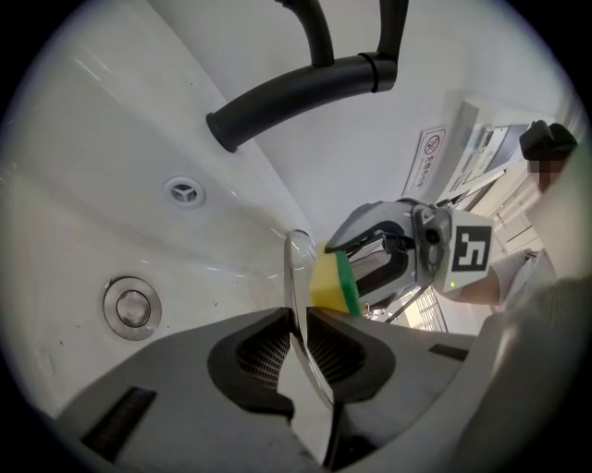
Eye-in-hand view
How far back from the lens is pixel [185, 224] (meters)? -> 0.113
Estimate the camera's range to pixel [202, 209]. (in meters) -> 0.109
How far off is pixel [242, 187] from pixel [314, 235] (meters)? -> 0.378
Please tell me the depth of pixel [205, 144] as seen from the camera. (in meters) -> 0.088
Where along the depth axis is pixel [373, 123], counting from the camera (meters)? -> 0.203
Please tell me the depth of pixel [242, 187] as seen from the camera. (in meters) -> 0.127
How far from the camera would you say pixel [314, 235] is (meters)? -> 0.485
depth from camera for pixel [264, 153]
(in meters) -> 0.211
